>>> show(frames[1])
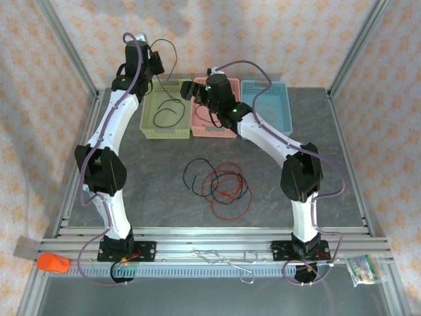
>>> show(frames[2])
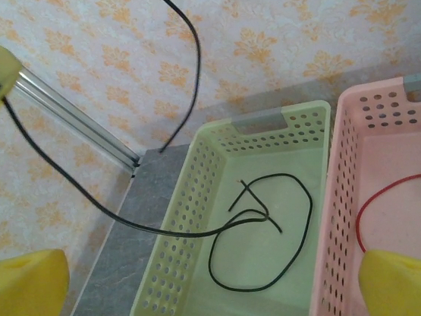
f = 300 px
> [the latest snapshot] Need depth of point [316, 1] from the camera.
Its depth is about 29.9 centimeters.
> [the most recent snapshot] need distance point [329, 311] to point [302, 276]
Around 7.8 centimeters, point to point.
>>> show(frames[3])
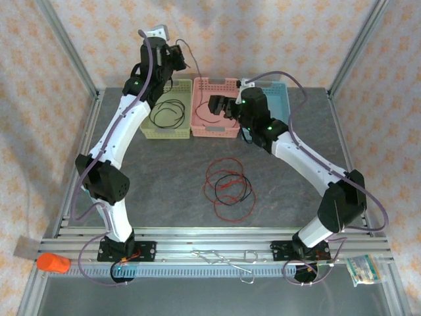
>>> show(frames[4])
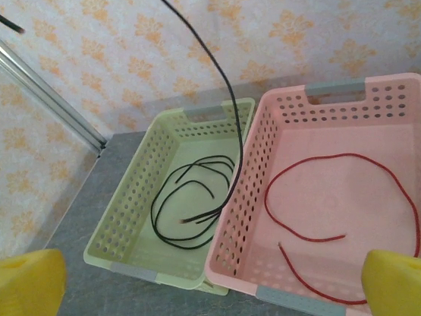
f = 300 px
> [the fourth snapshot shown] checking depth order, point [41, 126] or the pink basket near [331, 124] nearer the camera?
The pink basket near [331, 124] is in front.
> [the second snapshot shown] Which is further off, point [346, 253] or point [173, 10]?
Point [173, 10] sits farther back.
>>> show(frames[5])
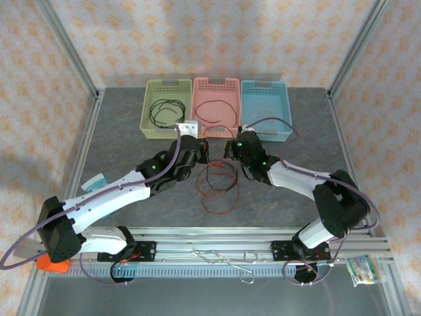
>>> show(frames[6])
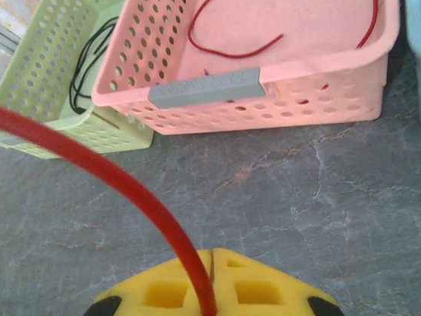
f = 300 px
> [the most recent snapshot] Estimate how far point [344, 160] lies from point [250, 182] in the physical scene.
They're about 7.0 centimeters apart.
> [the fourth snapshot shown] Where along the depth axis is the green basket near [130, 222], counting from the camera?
It's roughly 49.8 centimeters from the lens.
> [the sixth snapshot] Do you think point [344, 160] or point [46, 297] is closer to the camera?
Point [344, 160] is nearer.
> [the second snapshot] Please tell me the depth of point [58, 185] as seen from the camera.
Looks like 60.2 centimeters.
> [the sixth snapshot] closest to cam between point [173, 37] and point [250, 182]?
Point [250, 182].
